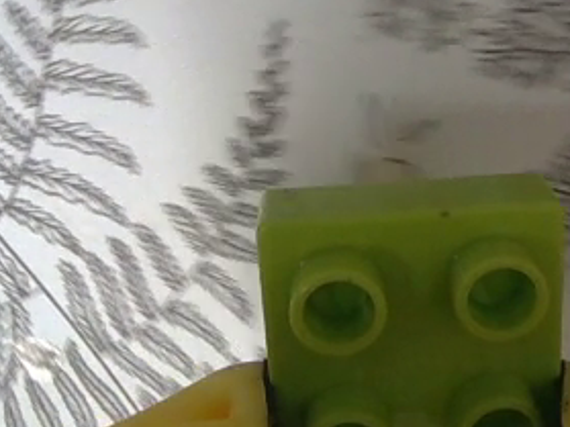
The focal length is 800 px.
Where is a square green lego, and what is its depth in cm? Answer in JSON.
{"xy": [411, 297], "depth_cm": 8.1}
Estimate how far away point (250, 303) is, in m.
0.117
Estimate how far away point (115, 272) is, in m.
0.114
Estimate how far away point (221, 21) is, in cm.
10.8
